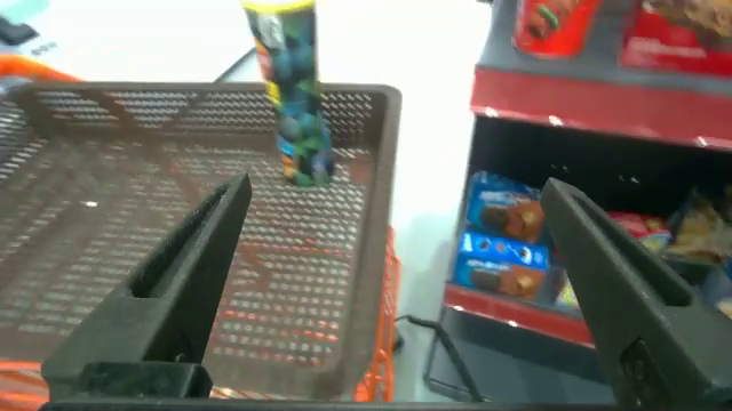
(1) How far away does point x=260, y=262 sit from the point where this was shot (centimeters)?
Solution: It's about 40.0 centimeters away.
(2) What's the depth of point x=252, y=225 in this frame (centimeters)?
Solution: The camera is 43.4 centimeters from point x=252, y=225.
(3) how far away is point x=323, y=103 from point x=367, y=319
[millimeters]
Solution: It comes to 289 millimeters.
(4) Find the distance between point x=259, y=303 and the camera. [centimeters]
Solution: Roughly 37.0 centimeters.
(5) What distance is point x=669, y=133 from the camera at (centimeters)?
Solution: It's about 32.7 centimeters away.
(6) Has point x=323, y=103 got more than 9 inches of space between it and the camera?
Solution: yes
